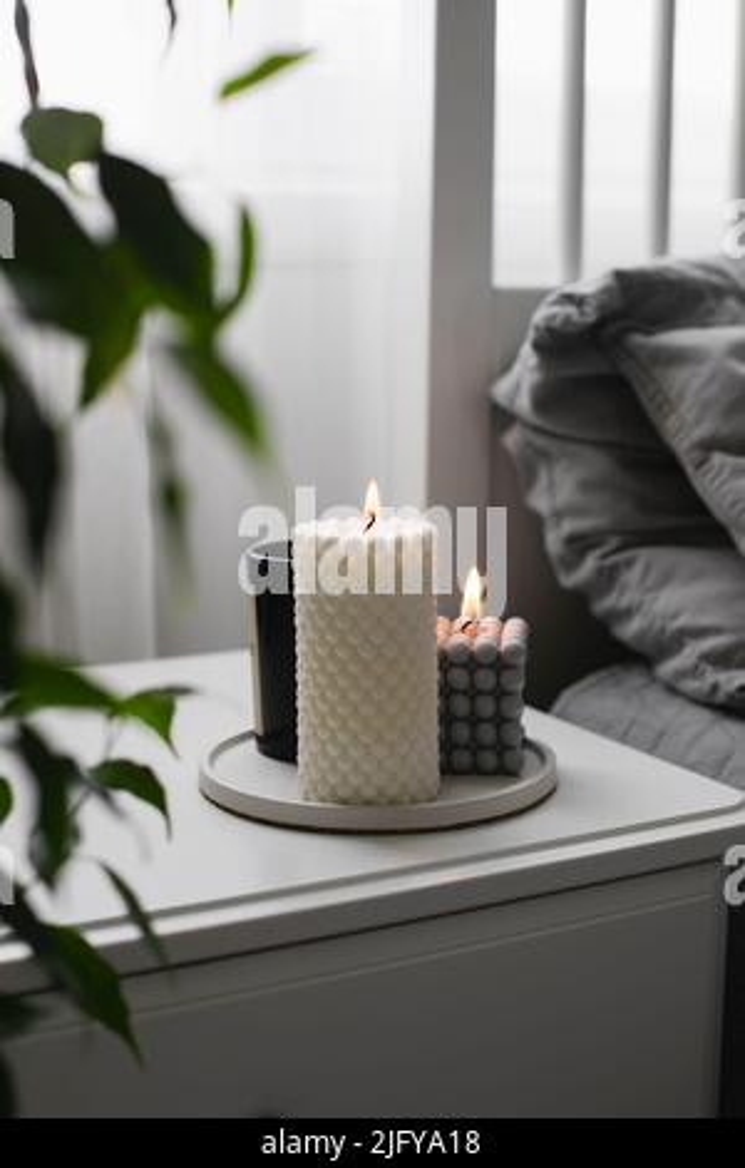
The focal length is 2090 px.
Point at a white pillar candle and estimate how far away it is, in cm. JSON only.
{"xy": [366, 662], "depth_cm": 91.7}
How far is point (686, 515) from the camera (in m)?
1.22
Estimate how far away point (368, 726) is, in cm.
92.3
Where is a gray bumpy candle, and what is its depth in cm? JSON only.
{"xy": [483, 697], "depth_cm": 98.0}
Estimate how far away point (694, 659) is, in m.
1.13
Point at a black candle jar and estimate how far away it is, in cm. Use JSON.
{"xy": [274, 649], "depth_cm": 99.2}
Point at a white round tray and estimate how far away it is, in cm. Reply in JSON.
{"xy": [289, 806], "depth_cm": 93.3}
